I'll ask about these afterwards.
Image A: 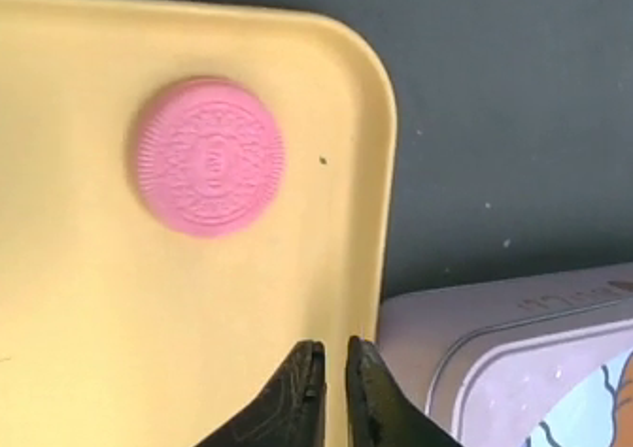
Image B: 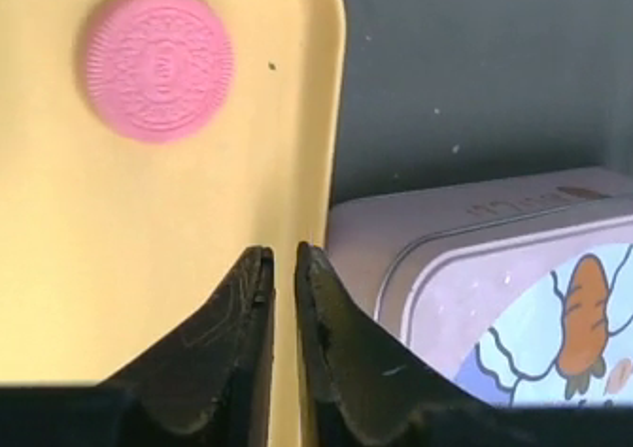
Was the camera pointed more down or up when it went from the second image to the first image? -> Up.
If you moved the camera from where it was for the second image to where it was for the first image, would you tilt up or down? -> Up.
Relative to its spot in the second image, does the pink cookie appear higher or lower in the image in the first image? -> Lower.
